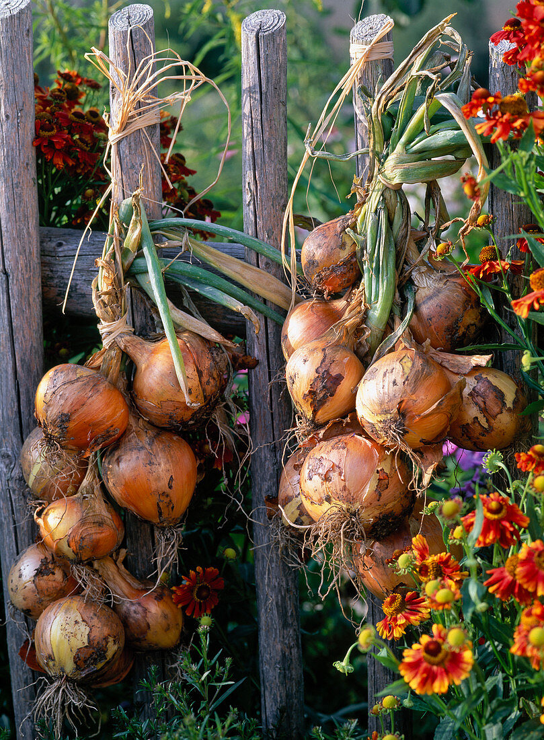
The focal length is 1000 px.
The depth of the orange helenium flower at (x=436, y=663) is 63.6 centimeters.
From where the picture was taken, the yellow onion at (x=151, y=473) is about 85.6 centimeters away.
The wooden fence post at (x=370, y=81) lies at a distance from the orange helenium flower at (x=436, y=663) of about 49.6 centimeters.
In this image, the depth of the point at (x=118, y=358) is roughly 89.0 centimeters.
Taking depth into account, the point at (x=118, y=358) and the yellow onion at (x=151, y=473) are 11.0 centimeters apart.
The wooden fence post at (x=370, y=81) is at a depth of 86.9 centimeters.
